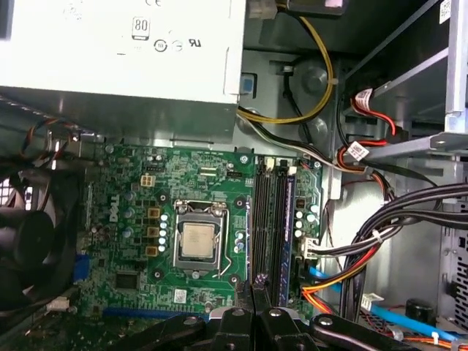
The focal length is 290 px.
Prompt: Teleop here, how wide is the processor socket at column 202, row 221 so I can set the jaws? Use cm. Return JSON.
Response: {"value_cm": 4.7}

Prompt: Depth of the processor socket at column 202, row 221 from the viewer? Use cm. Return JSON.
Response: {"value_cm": 28.0}

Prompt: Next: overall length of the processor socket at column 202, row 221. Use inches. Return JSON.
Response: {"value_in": 2.7}

